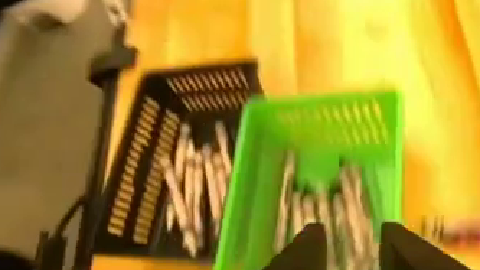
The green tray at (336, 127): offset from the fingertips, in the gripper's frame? 0.7 centimeters right, then 4.1 centimeters down, then 22.4 centimeters forward
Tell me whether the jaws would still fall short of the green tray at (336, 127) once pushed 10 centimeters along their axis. Yes
